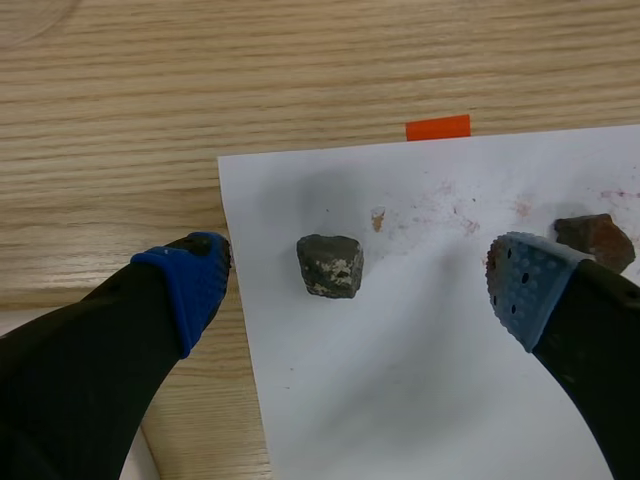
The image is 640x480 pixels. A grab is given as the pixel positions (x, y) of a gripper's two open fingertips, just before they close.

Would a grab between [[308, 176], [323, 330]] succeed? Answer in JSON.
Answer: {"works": true}

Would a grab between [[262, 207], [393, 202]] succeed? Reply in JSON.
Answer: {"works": false, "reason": "slips"}

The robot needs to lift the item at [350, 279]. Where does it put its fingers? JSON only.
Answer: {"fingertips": [[265, 258], [390, 258]]}

